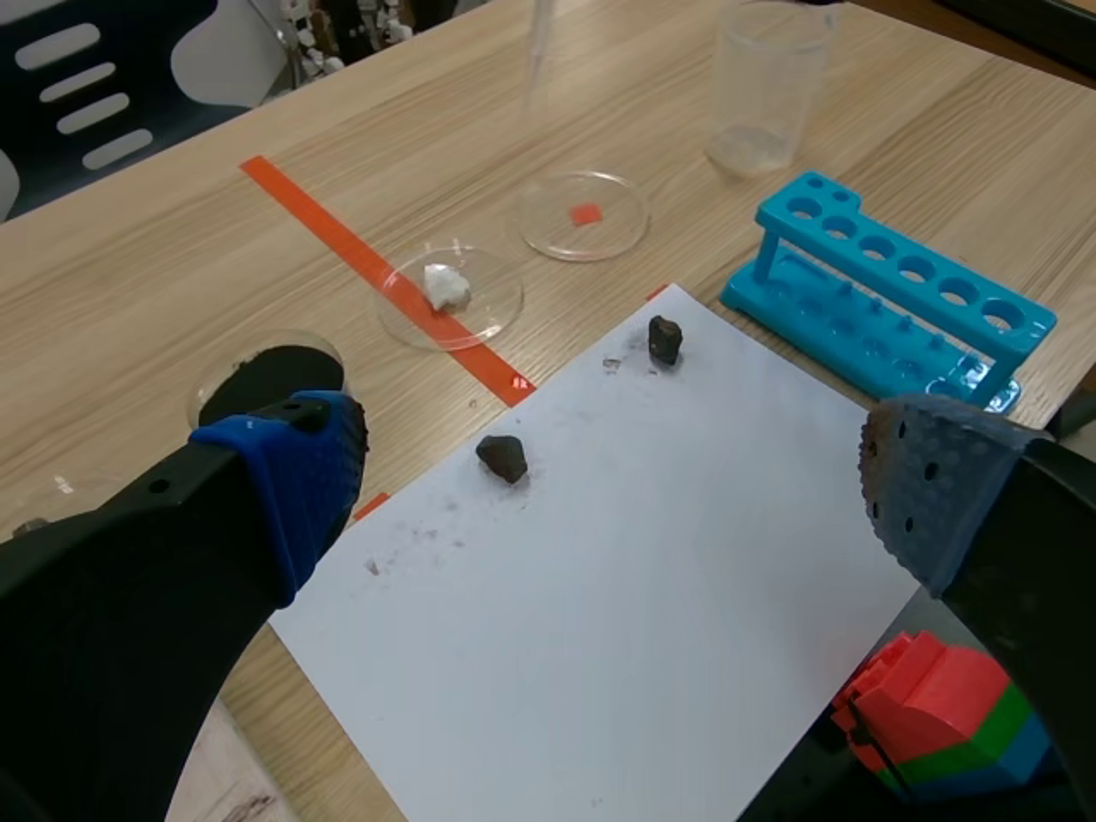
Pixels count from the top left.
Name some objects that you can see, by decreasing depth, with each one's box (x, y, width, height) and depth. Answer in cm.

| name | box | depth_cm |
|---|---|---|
| black chair | [0, 0, 245, 217] | 95.5 |
| small orange square | [570, 202, 33, 24] | 47.1 |
| clear petri dish | [517, 171, 132, 91] | 46.9 |
| clear petri dish | [377, 243, 147, 108] | 43.4 |
| white rock | [425, 264, 46, 48] | 41.8 |
| clear plastic beaker | [706, 0, 130, 176] | 41.5 |
| clear petri dish | [187, 331, 159, 99] | 39.9 |
| blue test tube rack | [721, 171, 336, 242] | 39.4 |
| dark rock | [649, 315, 34, 51] | 38.0 |
| clear petri dish | [0, 473, 125, 68] | 35.7 |
| dark rock | [476, 435, 51, 50] | 33.9 |
| white paper sheet | [272, 288, 644, 534] | 32.4 |

